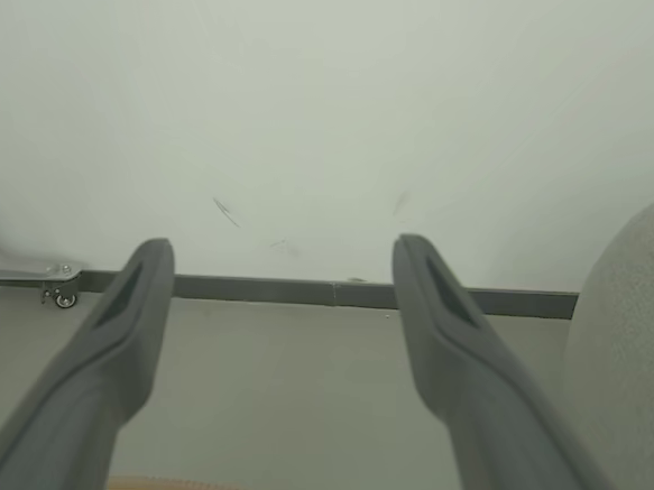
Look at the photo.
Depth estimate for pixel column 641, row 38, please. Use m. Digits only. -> 0.665
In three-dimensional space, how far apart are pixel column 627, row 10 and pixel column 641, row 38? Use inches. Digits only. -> 1.4
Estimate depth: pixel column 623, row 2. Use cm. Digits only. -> 65.0
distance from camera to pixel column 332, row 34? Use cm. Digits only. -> 71.8
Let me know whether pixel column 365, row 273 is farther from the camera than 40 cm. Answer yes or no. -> Yes
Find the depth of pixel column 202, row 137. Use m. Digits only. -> 0.826
